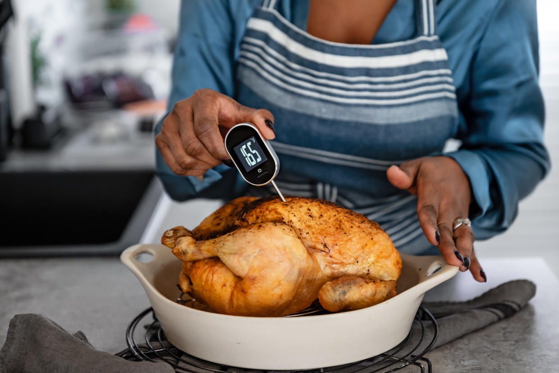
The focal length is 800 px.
Q1. Give an estimate of the distance between the point at (349, 65) and the white oval baking dish near (285, 331). (Unit: mm)
A1. 468

Q2. Tell me the distance between the camera and the white oval baking dish. (Unit: mm)
A2. 816

Q3. What distance is there between the point at (400, 18) and the point at (230, 147) in mm?
A3. 381

Q4. Range to the point at (230, 147) in mm?
A4. 903

Q5. i need the depth for the point at (400, 18)
(Unit: mm)
A5. 1137

